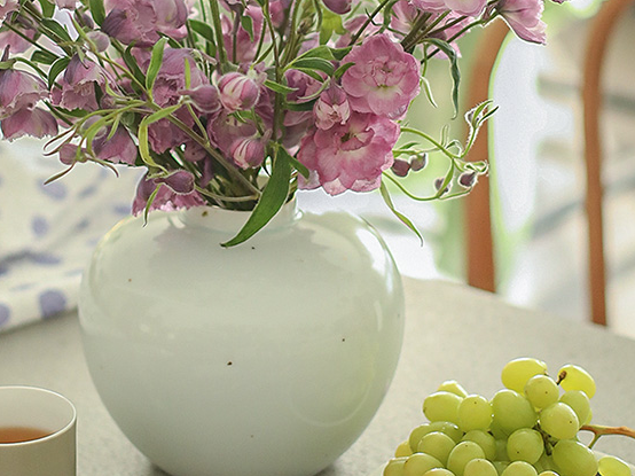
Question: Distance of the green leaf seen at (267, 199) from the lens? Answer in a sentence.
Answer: The camera is separated from the green leaf seen at (267, 199) by 107.3 cm.

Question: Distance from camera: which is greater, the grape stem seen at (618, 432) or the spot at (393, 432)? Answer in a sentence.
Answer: In this photo, of the grape stem seen at (618, 432) and the spot at (393, 432), the more distant one is the spot at (393, 432).

